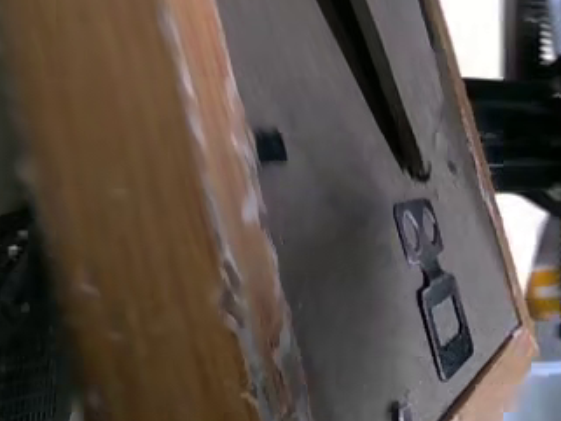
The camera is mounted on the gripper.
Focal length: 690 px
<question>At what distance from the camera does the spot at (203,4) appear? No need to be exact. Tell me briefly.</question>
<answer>Close to 0.07 meters.</answer>
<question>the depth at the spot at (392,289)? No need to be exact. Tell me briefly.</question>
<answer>0.11 meters.</answer>
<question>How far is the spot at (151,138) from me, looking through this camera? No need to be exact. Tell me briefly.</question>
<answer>Roughly 0.07 meters from the viewpoint.</answer>
